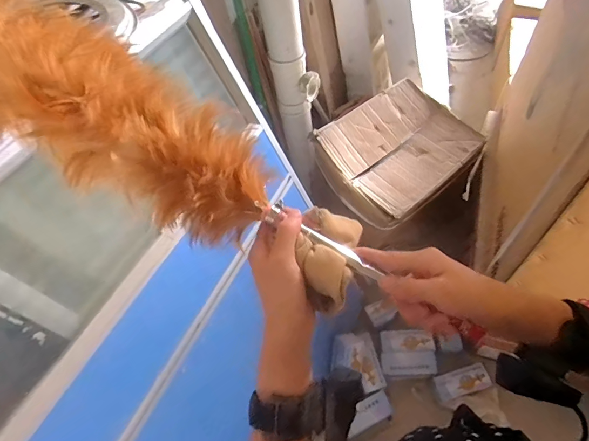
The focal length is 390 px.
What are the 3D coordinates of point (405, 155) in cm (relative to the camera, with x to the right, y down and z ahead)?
(40.7, -23.9, 135.9)

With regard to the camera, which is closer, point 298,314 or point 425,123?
point 298,314

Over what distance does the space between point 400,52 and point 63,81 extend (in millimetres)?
1383

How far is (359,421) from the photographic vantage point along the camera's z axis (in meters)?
1.263

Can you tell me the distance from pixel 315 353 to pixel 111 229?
0.866 m

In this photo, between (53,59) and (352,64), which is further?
(352,64)

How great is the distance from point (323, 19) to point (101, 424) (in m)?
1.386

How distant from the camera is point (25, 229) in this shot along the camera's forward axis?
0.587m

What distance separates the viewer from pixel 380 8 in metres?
1.378

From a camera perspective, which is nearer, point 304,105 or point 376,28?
point 304,105

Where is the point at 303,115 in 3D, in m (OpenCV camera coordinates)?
(0.034, -0.365, 1.312)

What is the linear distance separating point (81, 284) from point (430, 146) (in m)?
1.153

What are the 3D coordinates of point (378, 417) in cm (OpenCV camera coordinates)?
(27.5, 63.2, 126.0)

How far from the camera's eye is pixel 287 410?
335mm

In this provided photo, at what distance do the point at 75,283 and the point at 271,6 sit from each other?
0.845 m

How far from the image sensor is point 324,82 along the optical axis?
146.2 centimetres

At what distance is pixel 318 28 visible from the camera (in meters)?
1.370

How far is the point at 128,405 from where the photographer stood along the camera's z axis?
0.823 metres

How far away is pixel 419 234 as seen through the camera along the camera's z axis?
154.2 centimetres

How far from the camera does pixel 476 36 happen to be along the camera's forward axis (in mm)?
2342

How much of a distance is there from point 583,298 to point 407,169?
2.354 ft

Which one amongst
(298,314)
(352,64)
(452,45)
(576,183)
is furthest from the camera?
(452,45)

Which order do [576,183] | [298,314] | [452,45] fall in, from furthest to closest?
[452,45] > [576,183] > [298,314]
